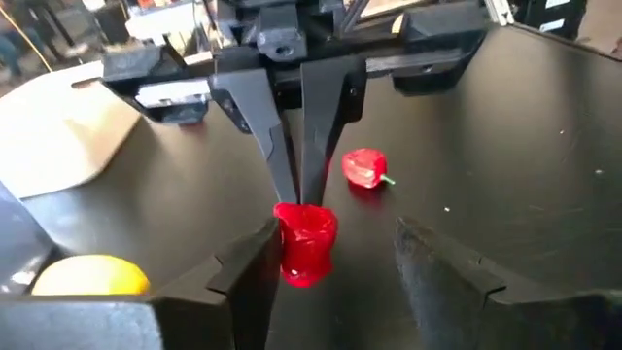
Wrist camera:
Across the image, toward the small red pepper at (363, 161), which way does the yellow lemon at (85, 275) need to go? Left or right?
Right.
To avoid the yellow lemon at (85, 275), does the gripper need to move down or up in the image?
Up.
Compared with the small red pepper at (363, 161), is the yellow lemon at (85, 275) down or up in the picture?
Down.
